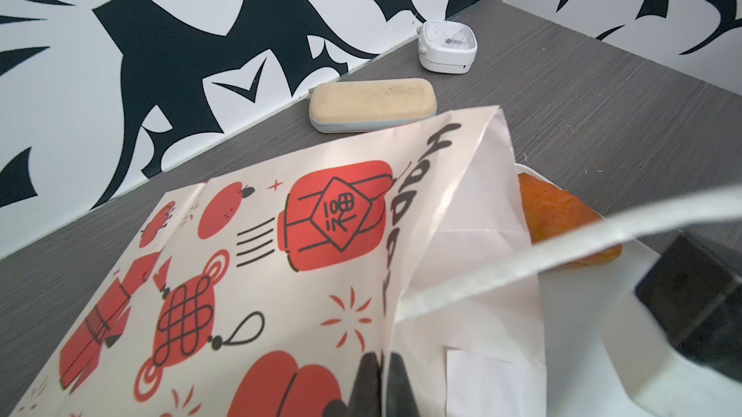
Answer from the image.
If an object at the centre and the paper bag seen at x=209, y=377 were listed from right to left, would the paper bag seen at x=209, y=377 be listed after or before the centre object?
Answer:
after
Suppose the paper bag seen at x=209, y=377 gets flicked horizontally so it leaves the picture as soon as possible. Does it go right or left?
Answer:
left
